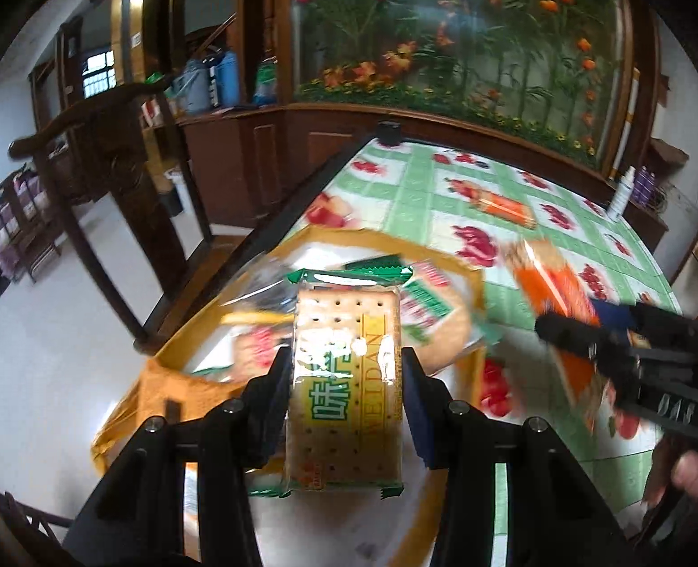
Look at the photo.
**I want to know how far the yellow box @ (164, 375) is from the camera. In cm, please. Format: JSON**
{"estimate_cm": 12.5}

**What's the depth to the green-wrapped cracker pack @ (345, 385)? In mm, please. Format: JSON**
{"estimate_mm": 101}

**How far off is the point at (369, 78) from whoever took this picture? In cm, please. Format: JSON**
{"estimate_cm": 102.7}

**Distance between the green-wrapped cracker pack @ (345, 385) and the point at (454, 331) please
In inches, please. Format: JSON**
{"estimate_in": 3.1}

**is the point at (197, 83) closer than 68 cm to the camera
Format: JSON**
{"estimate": false}

